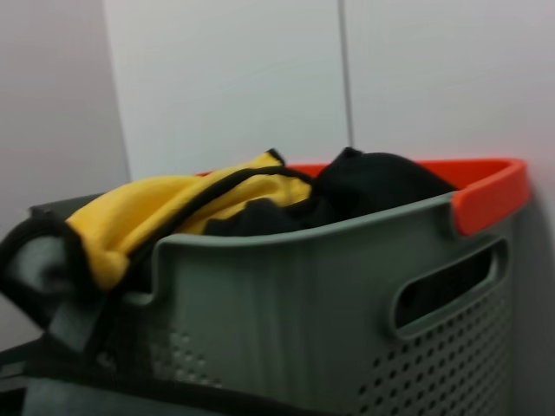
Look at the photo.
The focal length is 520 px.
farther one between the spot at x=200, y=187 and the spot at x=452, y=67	the spot at x=452, y=67
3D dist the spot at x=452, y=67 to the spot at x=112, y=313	29.7 cm
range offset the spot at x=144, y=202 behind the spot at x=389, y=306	7.9 cm
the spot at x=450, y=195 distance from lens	26.8 cm
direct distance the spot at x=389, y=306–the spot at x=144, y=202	16.5 cm
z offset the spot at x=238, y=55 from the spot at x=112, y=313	28.5 cm
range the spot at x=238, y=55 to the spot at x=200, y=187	27.6 cm
